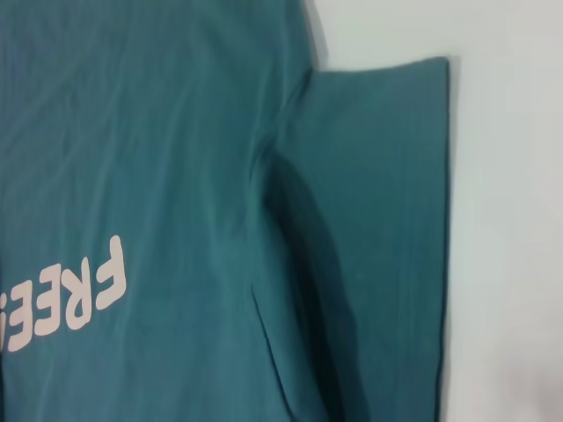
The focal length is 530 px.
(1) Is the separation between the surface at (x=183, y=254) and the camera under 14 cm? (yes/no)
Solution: No
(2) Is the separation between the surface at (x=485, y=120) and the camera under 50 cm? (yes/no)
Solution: Yes
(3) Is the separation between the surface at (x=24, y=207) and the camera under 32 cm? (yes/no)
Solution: No
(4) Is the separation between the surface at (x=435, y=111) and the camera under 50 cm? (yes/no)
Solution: Yes
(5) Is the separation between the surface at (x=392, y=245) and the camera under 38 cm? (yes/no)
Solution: Yes
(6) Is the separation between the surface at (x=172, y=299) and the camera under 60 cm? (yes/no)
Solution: Yes
